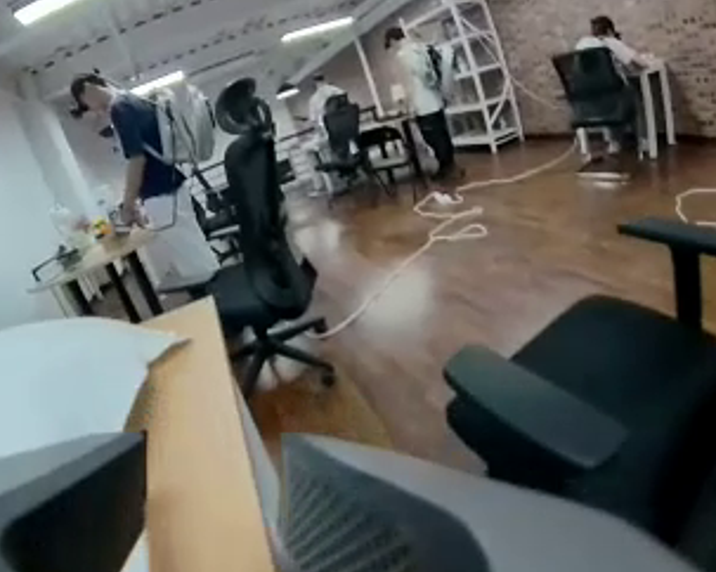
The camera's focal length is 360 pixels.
(1) depth of point [161, 561]
Tell me briefly.
Solution: Estimated at 0.6 feet.
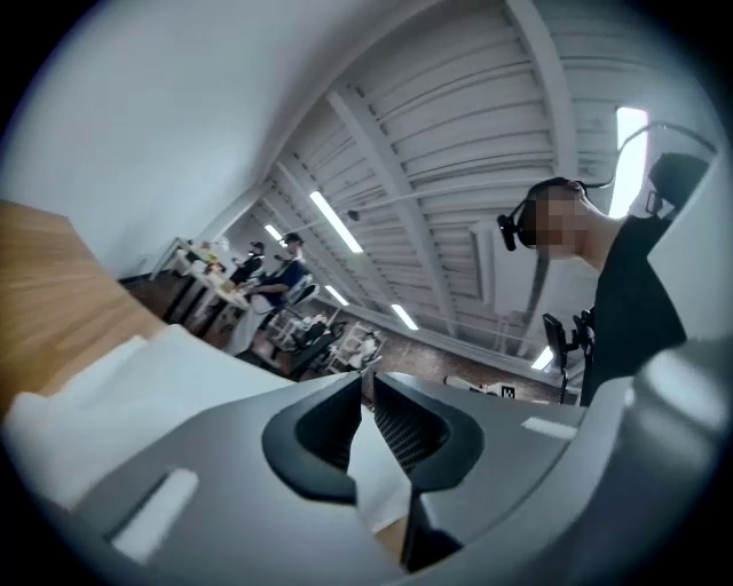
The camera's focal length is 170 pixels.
(2) depth of point [479, 310]
Tell me briefly.
Solution: Estimated at 10.4 feet.
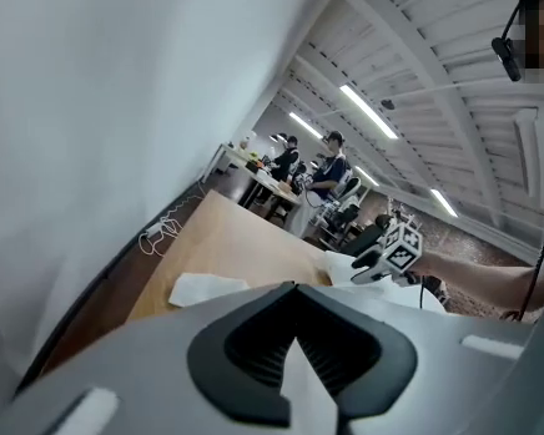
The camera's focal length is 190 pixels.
(3) depth of point [323, 109]
Tell me briefly.
Solution: Estimated at 13.7 feet.
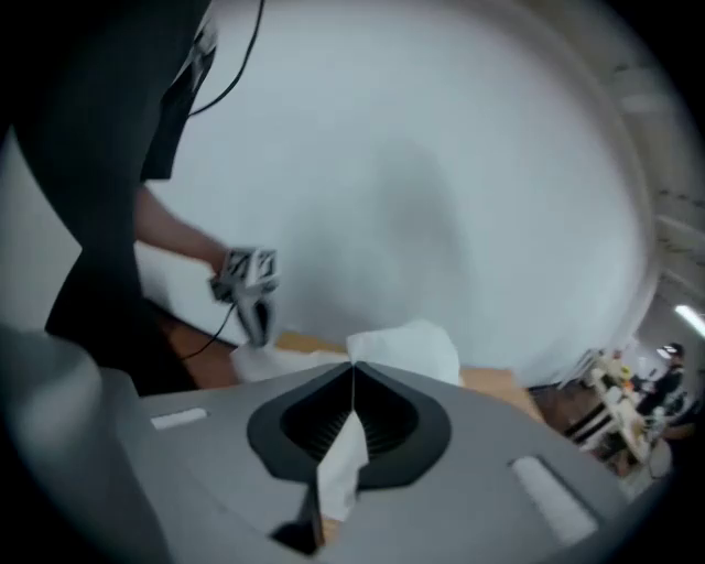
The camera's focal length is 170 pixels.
(4) depth of point [257, 338]
Tell me briefly.
Solution: Estimated at 0.9 feet.
